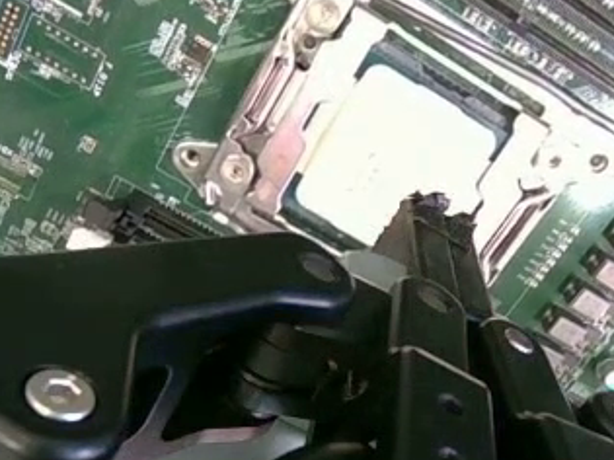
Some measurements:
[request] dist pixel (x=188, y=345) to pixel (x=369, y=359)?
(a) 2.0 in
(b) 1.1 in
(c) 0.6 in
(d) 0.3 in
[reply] b
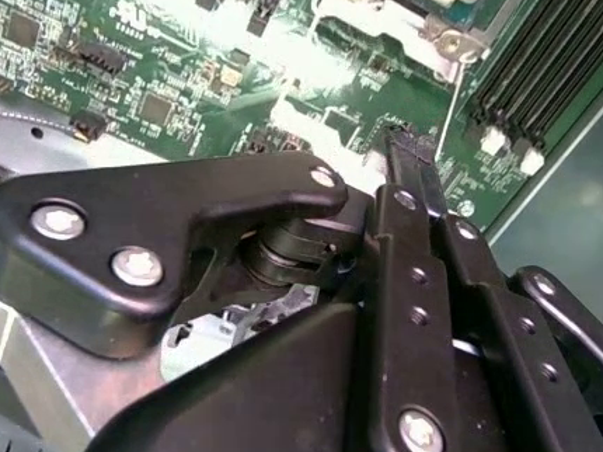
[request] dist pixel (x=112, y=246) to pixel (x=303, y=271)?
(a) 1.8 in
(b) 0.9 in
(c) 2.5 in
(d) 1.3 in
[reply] a
